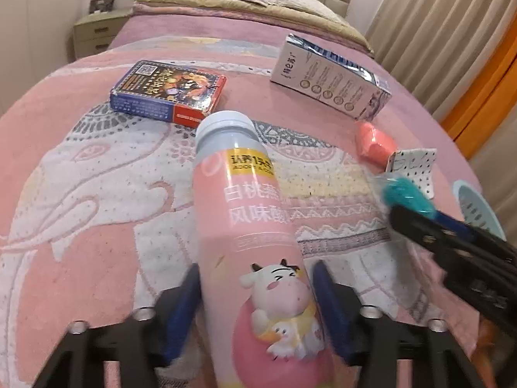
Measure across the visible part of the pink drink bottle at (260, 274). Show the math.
Actual size ≈ 4.5 cm
Edges: (202, 287), (303, 266)
Size in pixels = √((303 − 202)² + (287 − 266)²) = 103 px
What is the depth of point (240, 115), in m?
0.144
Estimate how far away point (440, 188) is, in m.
0.247
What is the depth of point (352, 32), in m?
1.358
